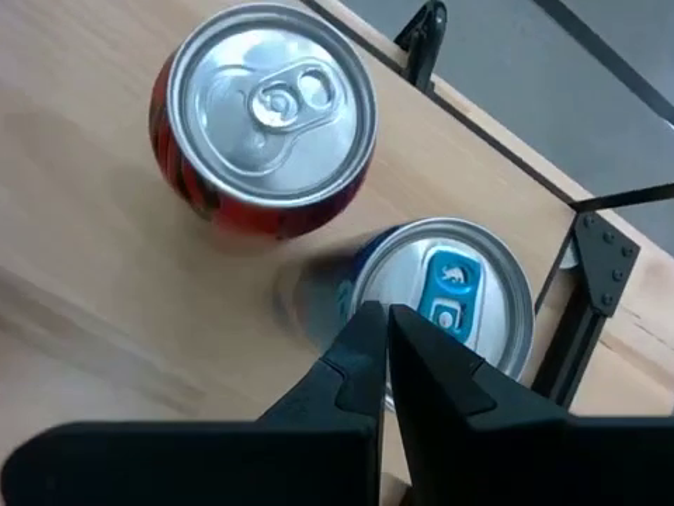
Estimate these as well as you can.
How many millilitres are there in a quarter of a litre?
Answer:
A quarter of a litre is 250 millilitres.
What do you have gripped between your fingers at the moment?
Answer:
Nothing; the fingers are closed together.
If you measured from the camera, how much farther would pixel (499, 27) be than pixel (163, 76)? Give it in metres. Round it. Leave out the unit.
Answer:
1.19
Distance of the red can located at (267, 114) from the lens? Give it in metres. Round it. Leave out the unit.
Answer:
0.12
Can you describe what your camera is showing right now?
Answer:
Two unopened drink cans stand on a light wooden surface, seen from above, with my black gripper fingers in front of one of them and black metal fittings near the surface's edge.
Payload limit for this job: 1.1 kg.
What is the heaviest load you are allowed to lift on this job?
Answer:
1.1 kg
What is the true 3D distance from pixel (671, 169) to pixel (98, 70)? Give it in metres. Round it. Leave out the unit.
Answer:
1.76
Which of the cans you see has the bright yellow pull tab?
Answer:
Neither; the coloured tab is blue.
